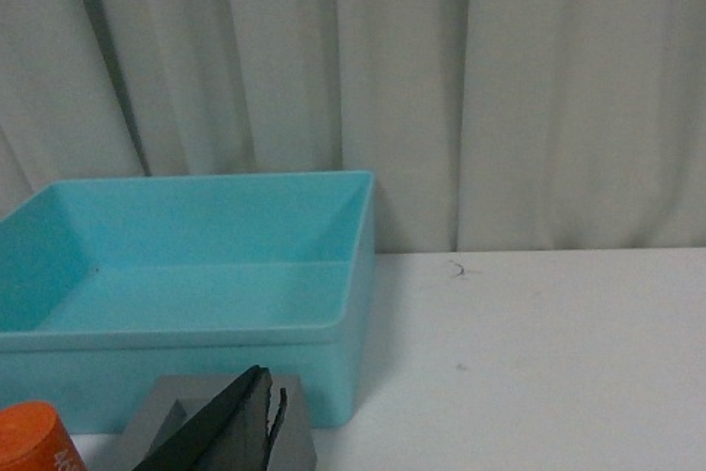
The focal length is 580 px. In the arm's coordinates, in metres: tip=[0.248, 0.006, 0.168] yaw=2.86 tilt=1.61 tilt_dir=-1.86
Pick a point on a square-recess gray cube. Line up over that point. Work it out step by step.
Square-recess gray cube: at (298, 460)
Where the gripper would land: below the image
Error right in the image: about -0.098 m
Error up in the image: about 0.172 m
Image right, in the arm's axes = (cos(yaw), sin(yaw)) = (cos(2.86), sin(2.86)) = (-0.961, 0.278)
Image up, in the arm's axes = (-sin(yaw), cos(yaw)) = (-0.278, -0.961)
Move = error right * image right + error up * image up = -0.098 * (-0.961, 0.278) + 0.172 * (-0.278, -0.961) = (0.046, -0.193) m
New position = tip + move = (0.248, 0.006) + (0.046, -0.193) = (0.294, -0.187) m
Distance to move = sqrt(0.046^2 + (-0.193)^2) = 0.198 m
Lined up to begin with (within 0.02 m)? 0.198 >= 0.02, so no
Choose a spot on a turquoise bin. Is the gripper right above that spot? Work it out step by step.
Turquoise bin: at (174, 350)
Where the gripper would land: below the image
Error right in the image: about -0.180 m
Error up in the image: about 0.215 m
Image right, in the arm's axes = (cos(yaw), sin(yaw)) = (cos(2.86), sin(2.86)) = (-0.961, 0.278)
Image up, in the arm's axes = (-sin(yaw), cos(yaw)) = (-0.278, -0.961)
Move = error right * image right + error up * image up = -0.180 * (-0.961, 0.278) + 0.215 * (-0.278, -0.961) = (0.113, -0.257) m
New position = tip + move = (0.248, 0.006) + (0.113, -0.257) = (0.361, -0.251) m
Distance to move = sqrt(0.113^2 + (-0.257)^2) = 0.281 m
Lined up (within 0.02 m)? 0.281 >= 0.02, so no
